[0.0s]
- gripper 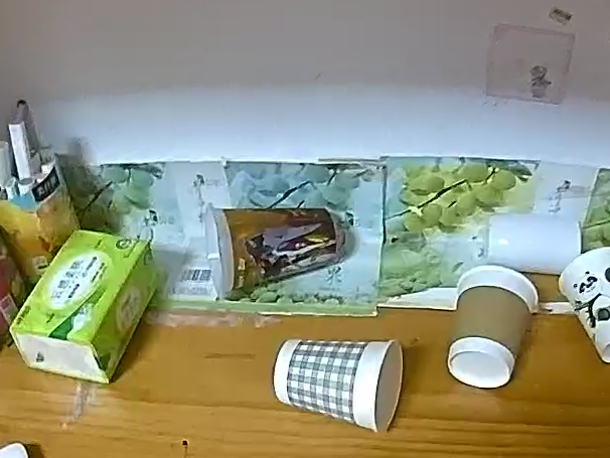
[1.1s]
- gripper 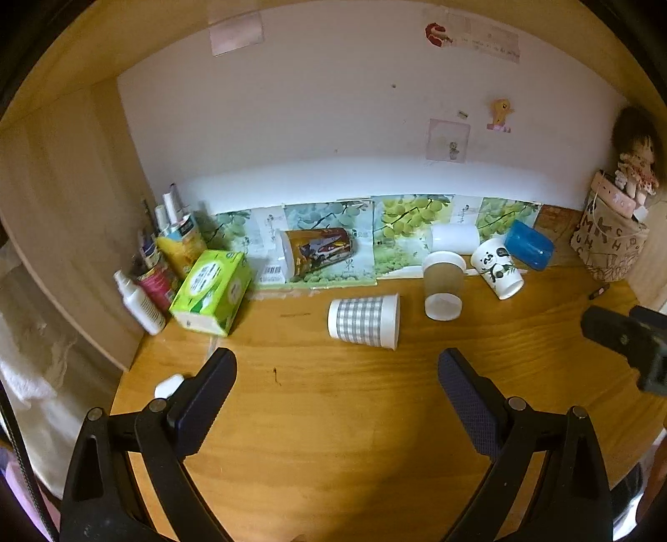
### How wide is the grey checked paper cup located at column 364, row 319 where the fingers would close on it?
Approximately 5.8 centimetres.

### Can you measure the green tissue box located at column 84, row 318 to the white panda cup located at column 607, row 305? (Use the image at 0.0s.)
Approximately 44.2 centimetres.

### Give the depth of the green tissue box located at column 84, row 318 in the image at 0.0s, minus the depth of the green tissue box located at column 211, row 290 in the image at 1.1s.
14.1 centimetres.

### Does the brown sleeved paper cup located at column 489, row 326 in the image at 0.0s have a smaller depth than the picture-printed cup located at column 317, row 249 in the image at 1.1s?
No.

